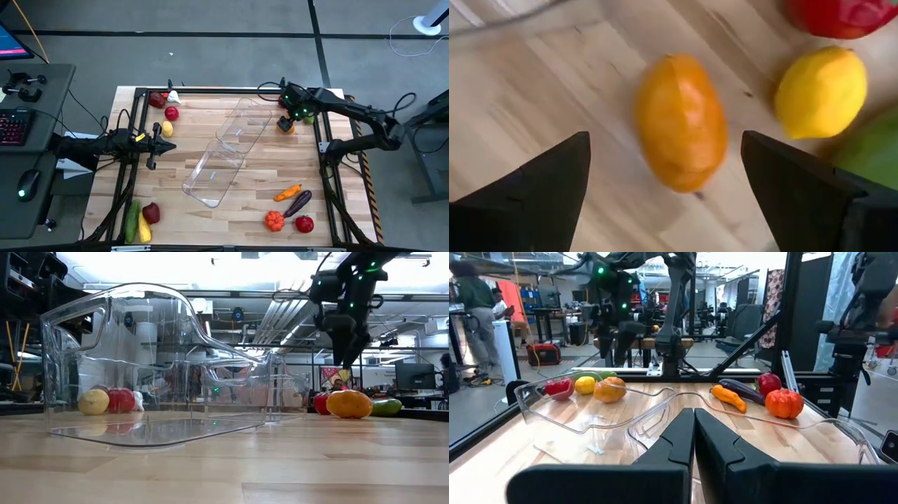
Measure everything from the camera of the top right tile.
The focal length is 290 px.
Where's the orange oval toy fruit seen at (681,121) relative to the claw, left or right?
Right.
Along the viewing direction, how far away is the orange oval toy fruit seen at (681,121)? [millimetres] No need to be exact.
165 mm.
